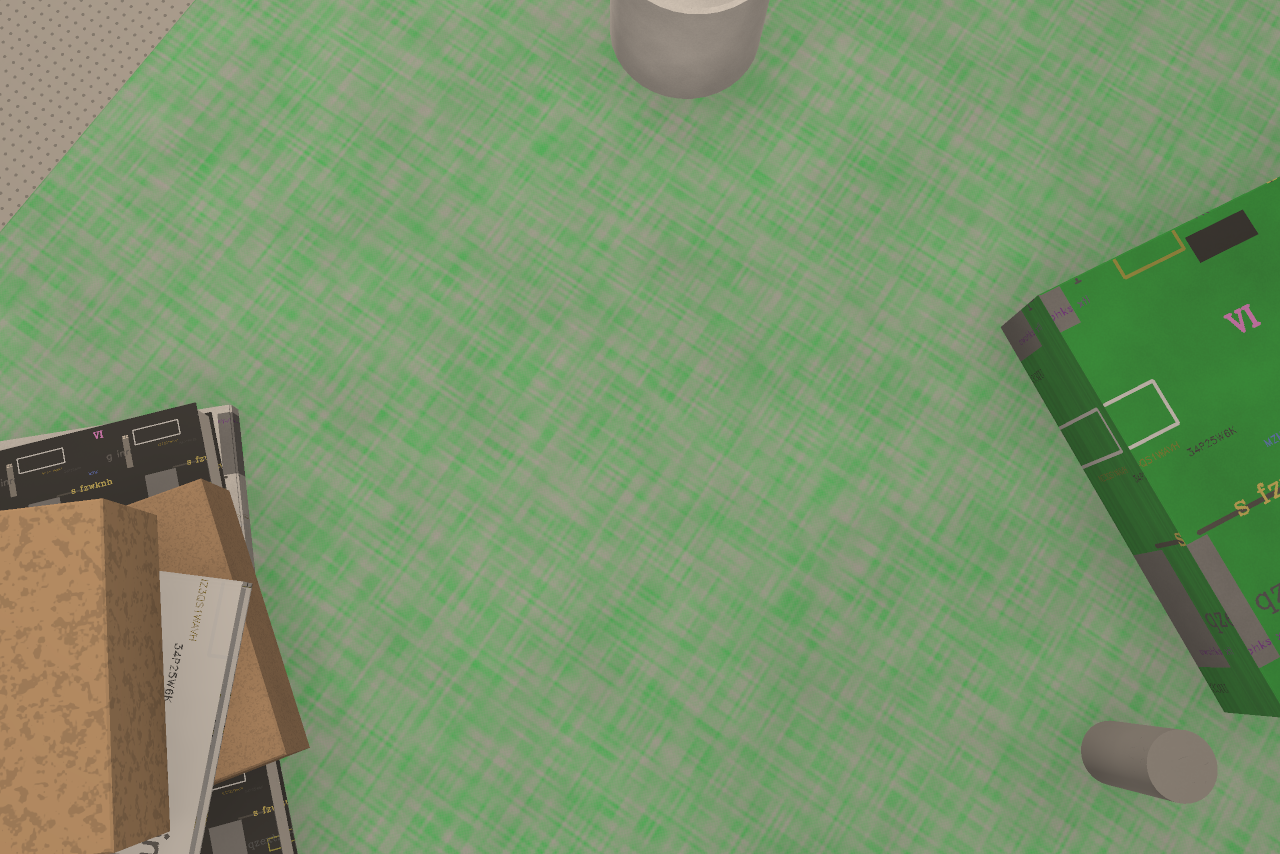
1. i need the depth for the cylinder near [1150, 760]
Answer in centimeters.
46.6 cm
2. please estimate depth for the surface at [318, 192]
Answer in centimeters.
58.0 cm
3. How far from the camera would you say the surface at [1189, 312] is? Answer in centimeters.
52.0 cm
